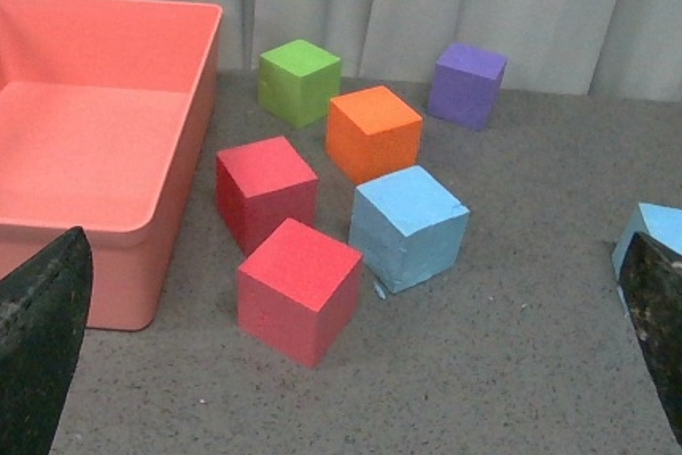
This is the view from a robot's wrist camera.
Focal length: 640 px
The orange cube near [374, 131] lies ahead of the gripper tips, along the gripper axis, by 15 in.
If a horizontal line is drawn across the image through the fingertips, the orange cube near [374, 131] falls above it.
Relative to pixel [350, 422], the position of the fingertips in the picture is higher.
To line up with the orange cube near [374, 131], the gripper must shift right.
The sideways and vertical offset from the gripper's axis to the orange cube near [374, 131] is 2 in right and 8 in down.
